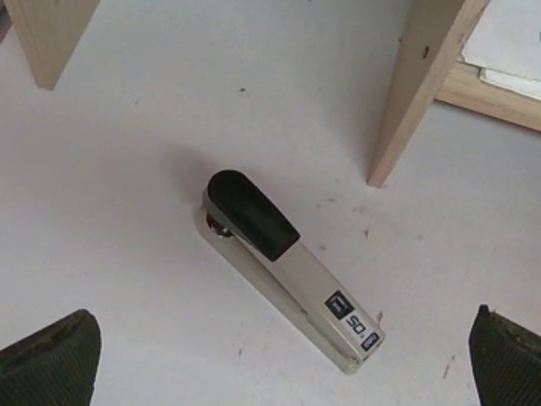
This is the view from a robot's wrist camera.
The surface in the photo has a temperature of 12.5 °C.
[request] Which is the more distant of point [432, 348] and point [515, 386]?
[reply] Point [432, 348].
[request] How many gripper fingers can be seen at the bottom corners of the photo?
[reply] Two gripper fingers can be seen at the bottom corners.
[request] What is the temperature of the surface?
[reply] The temperature of the surface is 12.5 °C.
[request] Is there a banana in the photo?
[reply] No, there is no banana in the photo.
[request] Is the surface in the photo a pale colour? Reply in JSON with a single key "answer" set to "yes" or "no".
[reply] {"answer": "yes"}
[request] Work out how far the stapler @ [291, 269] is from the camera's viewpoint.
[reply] 36.1 centimetres.
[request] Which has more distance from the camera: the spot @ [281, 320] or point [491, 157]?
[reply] Point [491, 157].
